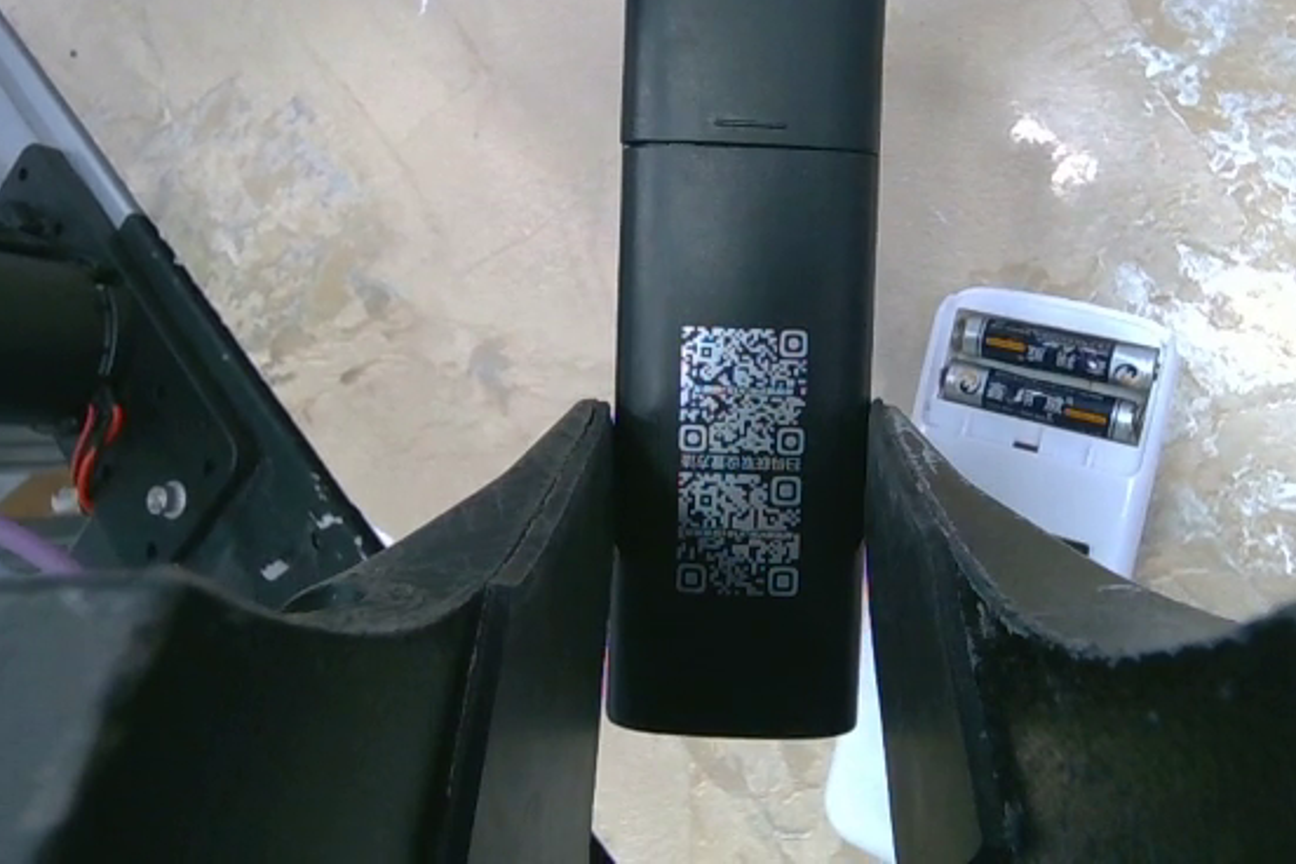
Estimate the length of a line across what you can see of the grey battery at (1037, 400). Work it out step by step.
True size ≈ 4.3 cm
Opposite edges: (943, 378), (1137, 424)
Size in the image = √((1137 − 943)² + (424 − 378)²) = 199 px
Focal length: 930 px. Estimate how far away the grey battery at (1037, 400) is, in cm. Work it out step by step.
Distance = focal length × true size / size in the image = 930 × 4.3 / 199 = 20.1 cm
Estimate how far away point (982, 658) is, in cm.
7.0
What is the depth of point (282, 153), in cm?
34.2
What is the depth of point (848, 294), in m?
0.140
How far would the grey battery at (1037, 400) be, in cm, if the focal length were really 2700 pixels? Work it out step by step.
Distance = focal length × true size / size in the image = 2700 × 4.3 / 199 = 58.3 cm
